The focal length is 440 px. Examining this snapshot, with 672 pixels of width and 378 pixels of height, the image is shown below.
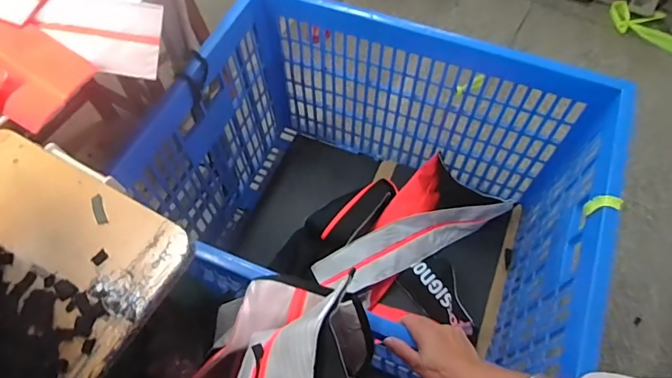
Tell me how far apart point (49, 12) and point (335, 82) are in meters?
0.63

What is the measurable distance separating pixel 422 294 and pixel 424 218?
0.632 feet

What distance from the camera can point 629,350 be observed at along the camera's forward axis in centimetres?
113.9

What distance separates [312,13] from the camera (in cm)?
97.0

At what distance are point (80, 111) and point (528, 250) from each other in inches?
52.20

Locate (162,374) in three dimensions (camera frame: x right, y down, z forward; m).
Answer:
(-0.388, 0.416, 0.990)

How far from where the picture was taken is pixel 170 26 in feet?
2.65

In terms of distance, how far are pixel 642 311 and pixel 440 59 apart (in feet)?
2.93

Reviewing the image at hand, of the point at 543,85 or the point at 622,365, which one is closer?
the point at 543,85

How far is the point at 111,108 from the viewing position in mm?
1377

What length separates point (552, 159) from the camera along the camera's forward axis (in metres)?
1.04

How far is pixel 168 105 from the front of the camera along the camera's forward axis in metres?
0.83

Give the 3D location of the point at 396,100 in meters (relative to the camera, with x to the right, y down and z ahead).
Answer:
(0.148, -0.219, 1.088)

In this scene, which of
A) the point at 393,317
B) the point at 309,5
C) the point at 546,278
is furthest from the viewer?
the point at 393,317

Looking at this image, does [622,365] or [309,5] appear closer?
[309,5]

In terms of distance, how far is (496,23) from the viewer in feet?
5.83

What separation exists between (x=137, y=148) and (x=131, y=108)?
2.182 feet

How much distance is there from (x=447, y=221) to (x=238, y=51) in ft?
2.16

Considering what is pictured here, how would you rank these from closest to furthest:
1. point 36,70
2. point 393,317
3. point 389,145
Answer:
point 36,70 → point 393,317 → point 389,145

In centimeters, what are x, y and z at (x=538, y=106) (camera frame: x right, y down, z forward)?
(43.2, -17.5, 94.3)

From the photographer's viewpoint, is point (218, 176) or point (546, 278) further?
point (218, 176)

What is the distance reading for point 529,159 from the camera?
107.1cm

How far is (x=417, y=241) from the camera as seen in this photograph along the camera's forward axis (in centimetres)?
114.2
